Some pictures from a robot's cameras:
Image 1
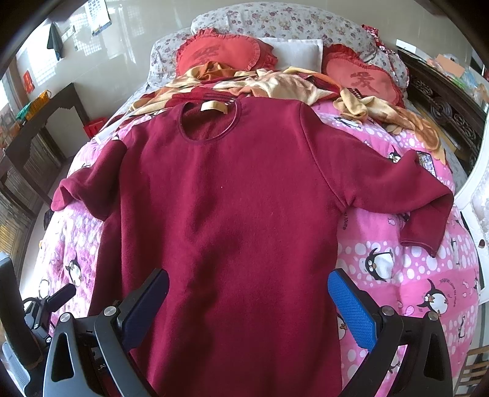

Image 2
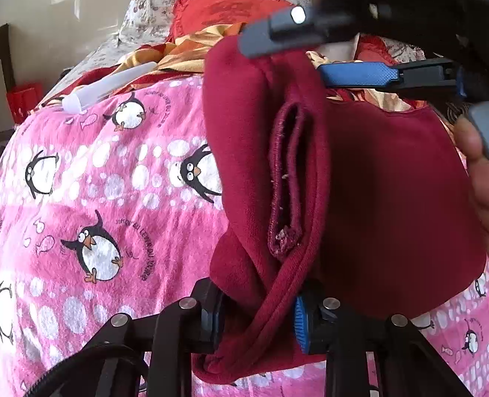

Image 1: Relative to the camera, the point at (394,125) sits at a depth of 35.7 centimeters.
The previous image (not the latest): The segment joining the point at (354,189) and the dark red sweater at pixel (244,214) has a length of 14.3 centimeters.
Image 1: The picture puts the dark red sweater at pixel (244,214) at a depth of 23.0 centimeters.
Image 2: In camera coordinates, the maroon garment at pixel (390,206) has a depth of 17.8 centimeters.
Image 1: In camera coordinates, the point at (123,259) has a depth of 19.9 centimeters.
